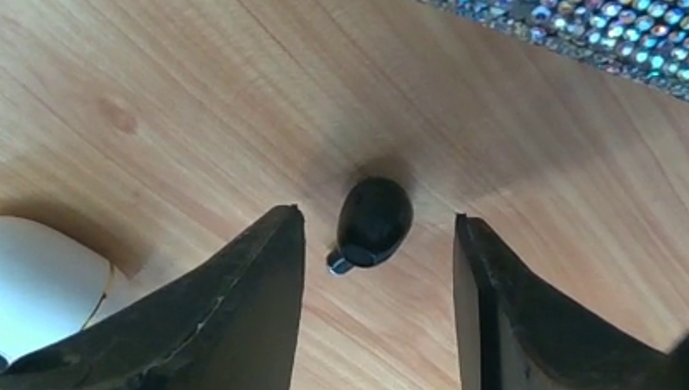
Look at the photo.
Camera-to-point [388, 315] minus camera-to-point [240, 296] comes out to 9.3 cm.
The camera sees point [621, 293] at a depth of 18.3 cm.
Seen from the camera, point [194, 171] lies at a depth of 15.5 cm.
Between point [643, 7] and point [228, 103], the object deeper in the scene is point [228, 103].
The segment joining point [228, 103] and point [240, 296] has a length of 5.3 cm.
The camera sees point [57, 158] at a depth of 15.3 cm.
